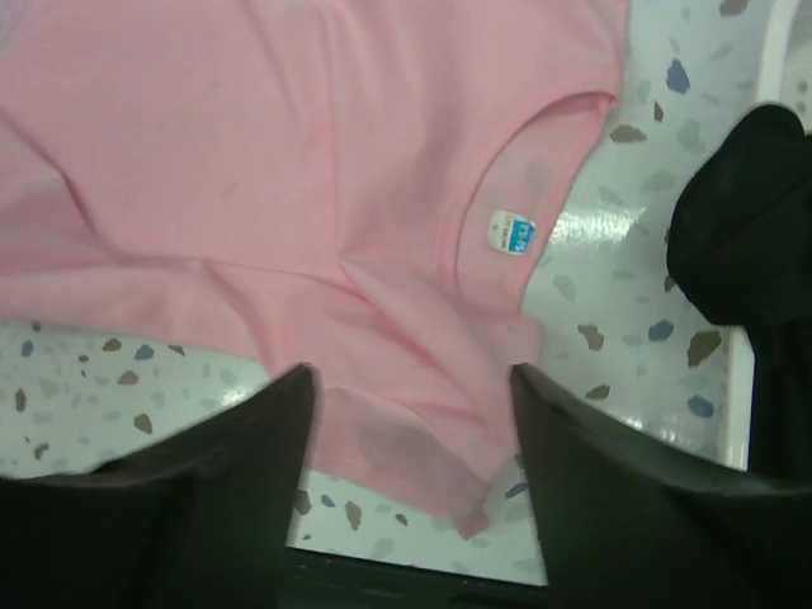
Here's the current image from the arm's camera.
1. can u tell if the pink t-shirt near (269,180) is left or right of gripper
I'd say left.
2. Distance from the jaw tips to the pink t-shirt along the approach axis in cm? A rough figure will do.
Roughly 23 cm ahead of the tips.
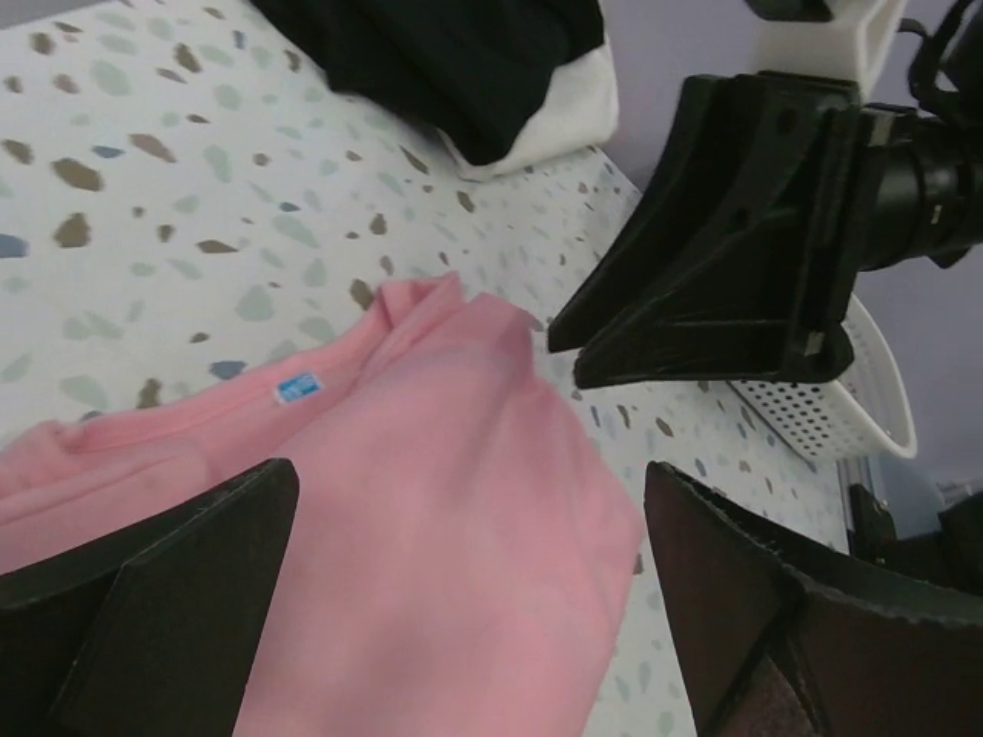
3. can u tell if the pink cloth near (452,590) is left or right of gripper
I'd say left.
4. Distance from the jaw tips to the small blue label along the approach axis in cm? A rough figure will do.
Roughly 10 cm ahead of the tips.
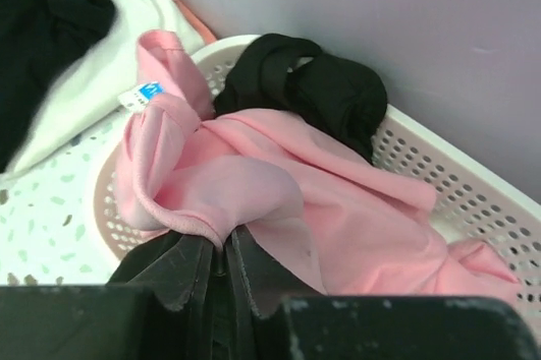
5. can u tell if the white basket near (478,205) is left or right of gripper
I'd say right.
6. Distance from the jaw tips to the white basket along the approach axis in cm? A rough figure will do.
Roughly 9 cm ahead of the tips.
